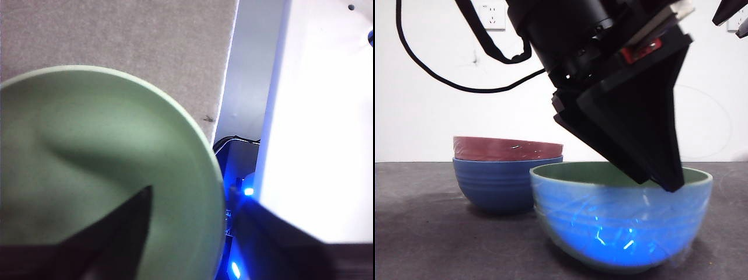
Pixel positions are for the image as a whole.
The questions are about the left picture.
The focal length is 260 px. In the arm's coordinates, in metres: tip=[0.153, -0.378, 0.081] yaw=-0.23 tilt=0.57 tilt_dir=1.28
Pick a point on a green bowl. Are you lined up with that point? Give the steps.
Green bowl: pixel (88, 134)
Where the gripper would land: (188, 194)
Offset right in the image ≈ -0.068 m
Offset up in the image ≈ 0.041 m
Image right, in the arm's axes = (cos(yaw), sin(yaw)) = (cos(-0.23), sin(-0.23)) = (0.974, -0.228)
Image up, in the arm's axes = (-sin(yaw), cos(yaw)) = (0.228, 0.974)
Move = offset right · image right + offset up · image up = -0.068 · (0.974, -0.228) + 0.041 · (0.228, 0.974) = (-0.057, 0.055) m
New position = tip + move = (0.153, -0.378) + (-0.057, 0.055) = (0.096, -0.323) m
Length of the move = √((-0.057)² + 0.055²) = 0.079 m
Lined up (within 0.02 m)? 0.079 ≥ 0.02, so no
